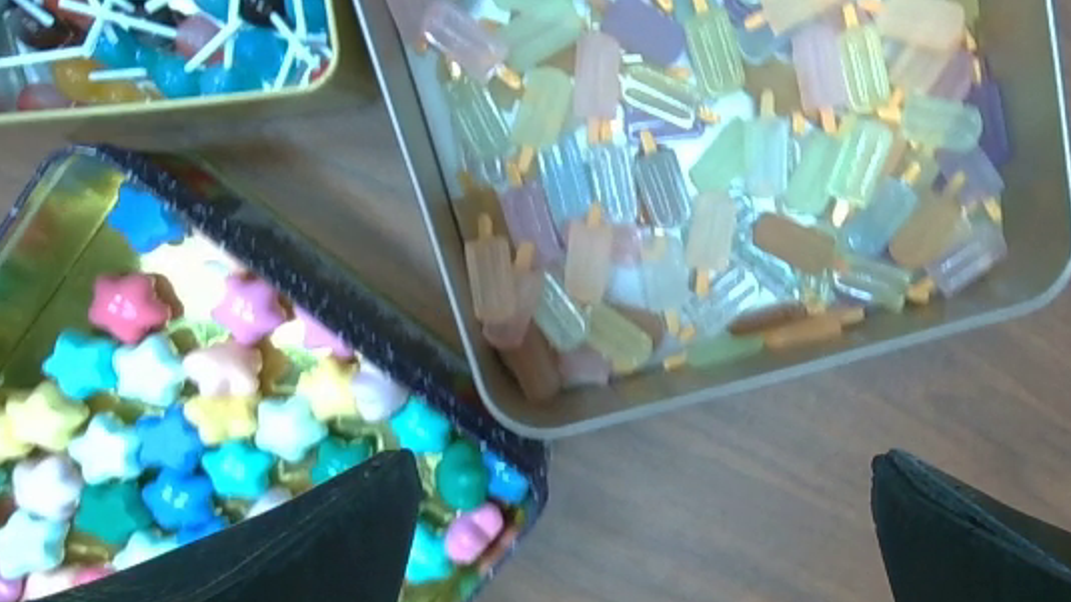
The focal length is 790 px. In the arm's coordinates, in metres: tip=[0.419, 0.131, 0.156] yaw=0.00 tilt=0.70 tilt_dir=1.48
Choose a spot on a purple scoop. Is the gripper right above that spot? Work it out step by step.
Purple scoop: pixel (647, 35)
Where the gripper would land: (615, 351)
Offset right in the image ≈ 0.011 m
Offset up in the image ≈ 0.104 m
Image right, in the arm's axes = (cos(yaw), sin(yaw)) = (cos(0.00), sin(0.00)) = (1.000, 0.000)
Image up, in the arm's axes = (-sin(yaw), cos(yaw)) = (0.000, 1.000)
Move = offset right · image right + offset up · image up = 0.011 · (1.000, 0.000) + 0.104 · (0.000, 1.000) = (0.011, 0.104) m
New position = tip + move = (0.419, 0.131) + (0.011, 0.104) = (0.430, 0.235) m
Distance to move = √(0.011² + 0.104²) = 0.105 m
Lined up (within 0.02 m)? 0.105 ≥ 0.02, so no
